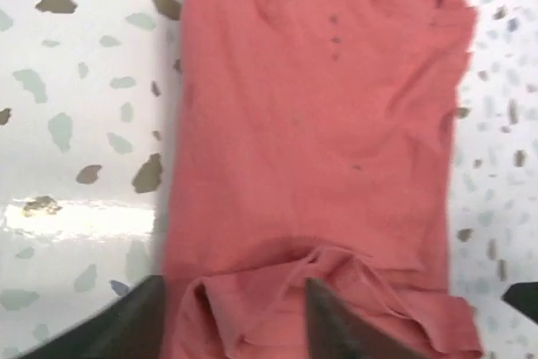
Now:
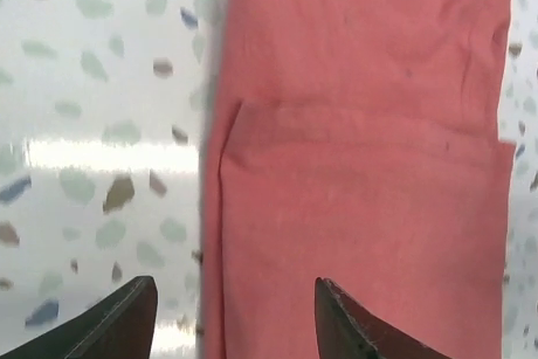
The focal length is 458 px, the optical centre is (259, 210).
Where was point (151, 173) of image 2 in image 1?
out of view
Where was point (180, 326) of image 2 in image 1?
out of view
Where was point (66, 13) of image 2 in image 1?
out of view
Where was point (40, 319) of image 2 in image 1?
out of view
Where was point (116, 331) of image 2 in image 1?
on the gripper
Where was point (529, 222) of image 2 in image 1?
out of view
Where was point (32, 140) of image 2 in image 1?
out of view
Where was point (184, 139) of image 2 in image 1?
out of view
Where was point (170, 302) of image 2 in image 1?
out of view
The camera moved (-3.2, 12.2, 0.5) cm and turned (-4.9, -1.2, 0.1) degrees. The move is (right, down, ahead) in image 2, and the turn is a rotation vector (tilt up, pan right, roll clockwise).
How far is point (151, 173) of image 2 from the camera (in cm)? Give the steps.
Match in image 1: out of view, so can't triangulate
Depth ≈ 23.1 cm
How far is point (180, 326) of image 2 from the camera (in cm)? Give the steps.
Match in image 1: out of view, so can't triangulate
Depth ≈ 23.8 cm
